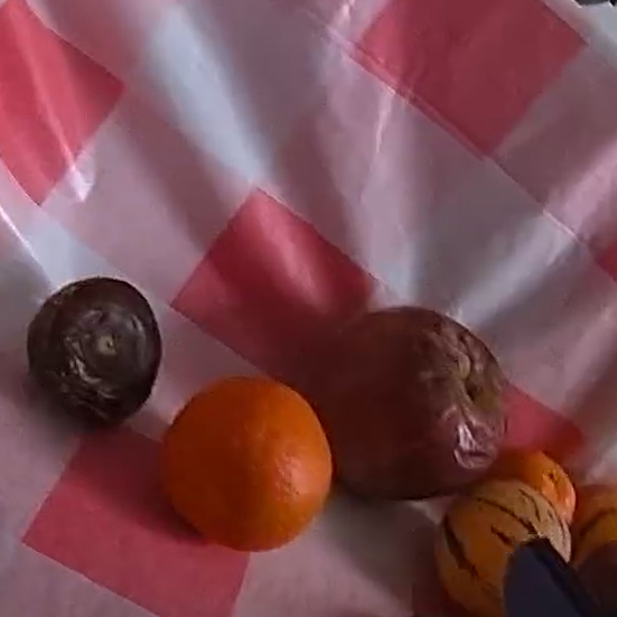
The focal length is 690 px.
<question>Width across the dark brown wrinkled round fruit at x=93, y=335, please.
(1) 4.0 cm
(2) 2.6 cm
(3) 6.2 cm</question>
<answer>1</answer>
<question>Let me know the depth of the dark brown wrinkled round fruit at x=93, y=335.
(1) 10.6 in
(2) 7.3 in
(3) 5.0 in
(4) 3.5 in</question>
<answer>2</answer>
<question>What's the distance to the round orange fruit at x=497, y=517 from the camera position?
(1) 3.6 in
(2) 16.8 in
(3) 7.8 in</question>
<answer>3</answer>
